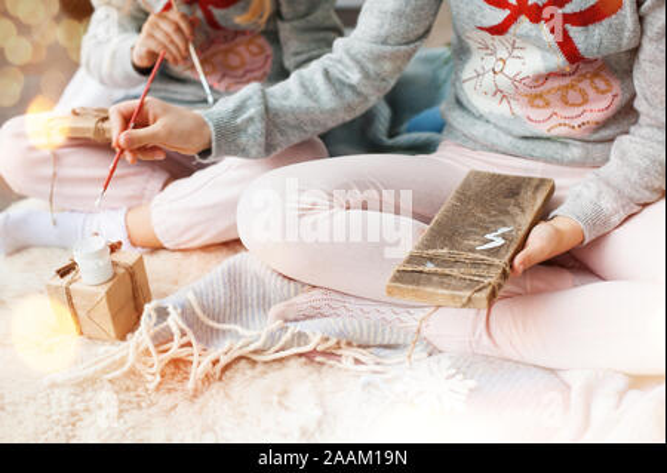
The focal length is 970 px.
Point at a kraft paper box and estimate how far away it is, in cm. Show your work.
Position in the image: (104, 298)
Opposite edges: (54, 312), (148, 286)
Size in the image = √((148 - 54)² + (312 - 286)²) = 98 px
Physical size ≈ 10.9 cm
Distance from the camera = focal length · physical size / size in the image = 970 · 10.9 / 98 = 107.9 cm
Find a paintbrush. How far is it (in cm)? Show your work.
Position in the image: (129, 128)
Opposite edges: (97, 208), (163, 51)
Size in the image = √((163 - 97)² + (208 - 51)²) = 170 px
Physical size ≈ 18.4 cm
Distance from the camera = focal length · physical size / size in the image = 970 · 18.4 / 170 = 105.0 cm
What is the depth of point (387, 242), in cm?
103.8
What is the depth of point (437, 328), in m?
1.046
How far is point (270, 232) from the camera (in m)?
1.071
